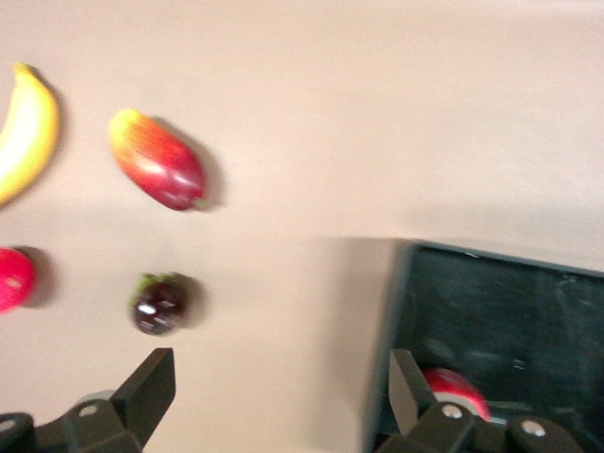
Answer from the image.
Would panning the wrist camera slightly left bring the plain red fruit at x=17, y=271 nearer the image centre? yes
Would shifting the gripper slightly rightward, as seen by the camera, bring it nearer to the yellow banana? no
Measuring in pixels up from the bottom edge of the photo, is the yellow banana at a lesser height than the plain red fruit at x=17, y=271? no
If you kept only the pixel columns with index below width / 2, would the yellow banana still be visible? yes
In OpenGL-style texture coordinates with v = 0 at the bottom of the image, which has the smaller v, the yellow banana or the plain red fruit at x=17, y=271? the plain red fruit
